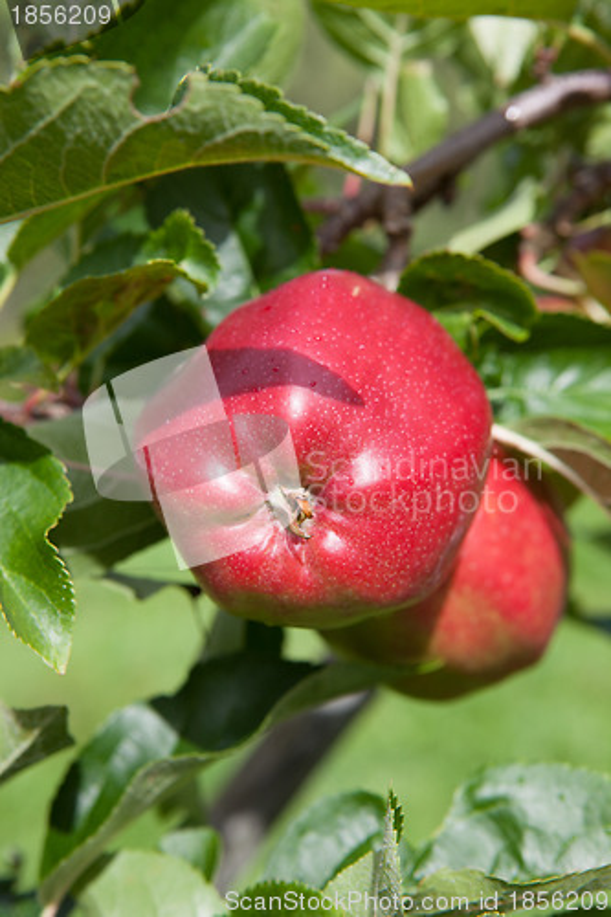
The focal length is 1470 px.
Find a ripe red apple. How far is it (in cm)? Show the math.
Location: (320, 453)
Opposite edges: (232, 611), (411, 303)
Span in pixels = sqrt((411 - 232)^2 + (611 - 303)^2) = 356 px
Physical span: about 6.9 cm
Distance from the camera = focal length * physical span / span in pixels = 1470 * 6.9 / 356 = 28.5 cm
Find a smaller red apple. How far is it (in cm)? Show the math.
Location: (479, 596)
Opposite edges: (400, 690), (555, 507)
Span in pixels = sqrt((555 - 400)^2 + (690 - 507)^2) = 240 px
Physical span: about 5.7 cm
Distance from the camera = focal length * physical span / span in pixels = 1470 * 5.7 / 240 = 34.9 cm
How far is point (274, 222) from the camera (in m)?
0.344
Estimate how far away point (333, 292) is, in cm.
30.2
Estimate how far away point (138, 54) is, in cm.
31.5
